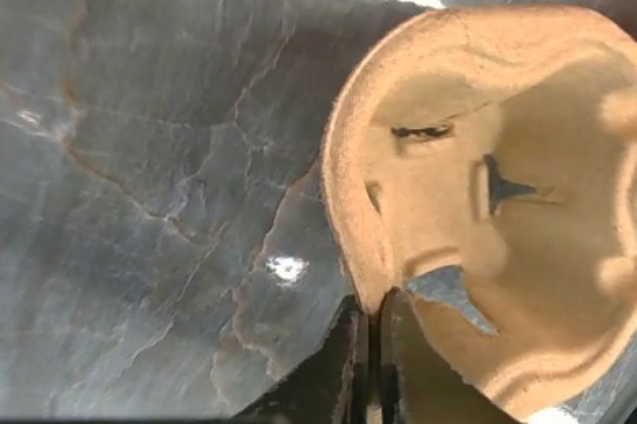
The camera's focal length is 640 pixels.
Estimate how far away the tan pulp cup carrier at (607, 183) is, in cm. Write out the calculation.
True size ≈ 9.1 cm
Opposite edges: (599, 13), (616, 358)
Size in pixels = √((616 − 599)² + (358 − 13)²) = 345 px
Distance from the camera = focal length × true size ÷ size in pixels = 640 × 9.1 ÷ 345 = 16.9 cm
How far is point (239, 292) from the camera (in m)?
0.196
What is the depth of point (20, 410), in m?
0.181
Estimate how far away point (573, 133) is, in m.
0.177
